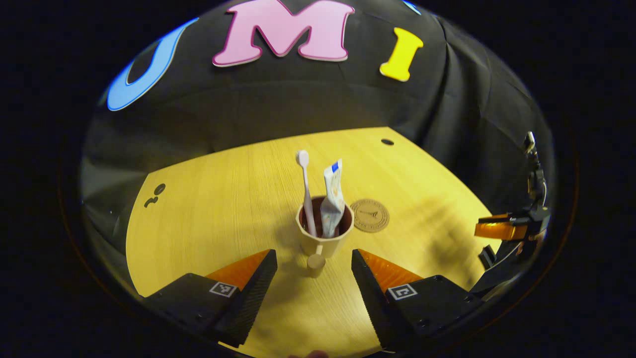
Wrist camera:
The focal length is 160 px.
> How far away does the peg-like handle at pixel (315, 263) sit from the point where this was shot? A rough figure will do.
155 mm from the camera.
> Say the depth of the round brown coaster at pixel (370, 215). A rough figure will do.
320 mm, roughly.
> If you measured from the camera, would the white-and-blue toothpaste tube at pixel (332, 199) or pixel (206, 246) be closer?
It looks like the white-and-blue toothpaste tube at pixel (332, 199) is nearer.
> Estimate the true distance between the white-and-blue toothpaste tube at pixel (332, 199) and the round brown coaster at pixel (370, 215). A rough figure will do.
I'd say 171 mm.
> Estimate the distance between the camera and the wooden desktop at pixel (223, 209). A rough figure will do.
About 310 mm.
